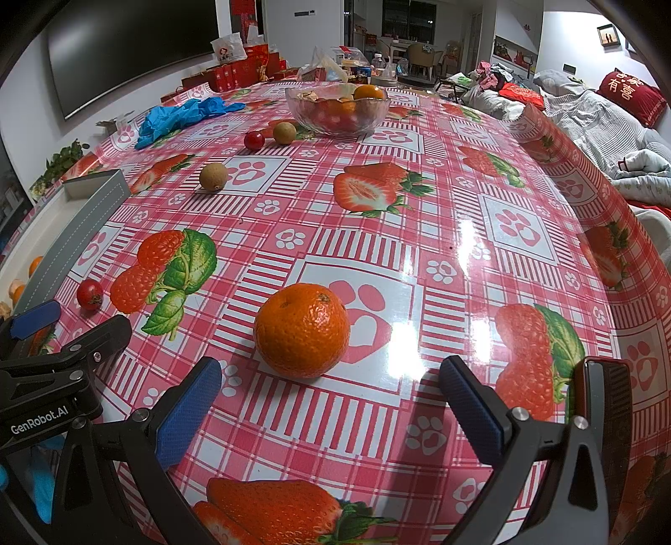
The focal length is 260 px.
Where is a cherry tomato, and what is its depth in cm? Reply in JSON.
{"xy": [255, 141], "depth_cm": 23.0}
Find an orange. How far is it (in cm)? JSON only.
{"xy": [301, 326], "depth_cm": 8.9}
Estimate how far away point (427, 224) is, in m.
0.17
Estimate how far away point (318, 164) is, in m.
0.22
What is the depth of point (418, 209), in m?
0.18
